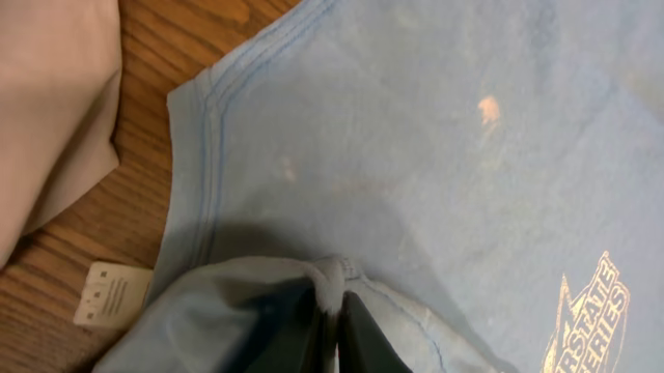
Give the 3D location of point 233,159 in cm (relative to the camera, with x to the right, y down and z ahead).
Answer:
(-4.5, -1.3, 15.3)

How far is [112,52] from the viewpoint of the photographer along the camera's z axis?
0.426ft

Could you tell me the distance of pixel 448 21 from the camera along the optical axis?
179 mm

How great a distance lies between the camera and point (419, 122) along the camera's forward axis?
17.5 cm

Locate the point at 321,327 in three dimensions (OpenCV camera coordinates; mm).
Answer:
(-3, 33, 80)

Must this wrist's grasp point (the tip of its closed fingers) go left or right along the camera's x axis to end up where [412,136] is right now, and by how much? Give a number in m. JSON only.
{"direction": "right", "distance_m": 0.042}

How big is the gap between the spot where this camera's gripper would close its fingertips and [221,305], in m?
0.07

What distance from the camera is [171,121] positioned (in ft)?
0.47

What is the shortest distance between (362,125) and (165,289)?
0.12 meters

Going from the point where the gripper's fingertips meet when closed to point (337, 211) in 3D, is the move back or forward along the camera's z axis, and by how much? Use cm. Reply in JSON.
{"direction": "forward", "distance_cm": 7.0}

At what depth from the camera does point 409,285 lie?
0.576ft

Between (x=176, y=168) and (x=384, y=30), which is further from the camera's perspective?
(x=384, y=30)

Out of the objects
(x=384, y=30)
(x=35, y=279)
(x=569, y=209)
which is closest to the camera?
(x=35, y=279)

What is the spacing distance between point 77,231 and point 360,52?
0.492 ft

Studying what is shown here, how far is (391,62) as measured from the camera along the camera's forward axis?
0.17 m

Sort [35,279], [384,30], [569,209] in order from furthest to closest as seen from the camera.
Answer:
[569,209] > [384,30] > [35,279]

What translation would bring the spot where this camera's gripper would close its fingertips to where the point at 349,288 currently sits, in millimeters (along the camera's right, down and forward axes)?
(9, 16, 69)

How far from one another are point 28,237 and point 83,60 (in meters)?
0.07

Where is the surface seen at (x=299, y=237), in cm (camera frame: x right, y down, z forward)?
(-1.6, 2.4, 16.1)

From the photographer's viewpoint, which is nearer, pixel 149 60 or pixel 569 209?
pixel 149 60

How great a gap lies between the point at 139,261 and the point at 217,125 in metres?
0.07

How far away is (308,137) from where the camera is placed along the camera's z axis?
0.16 meters

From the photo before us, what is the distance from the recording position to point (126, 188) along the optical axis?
14.3 centimetres

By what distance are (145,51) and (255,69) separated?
0.153 ft

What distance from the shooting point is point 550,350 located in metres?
0.20

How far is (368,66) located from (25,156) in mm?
142
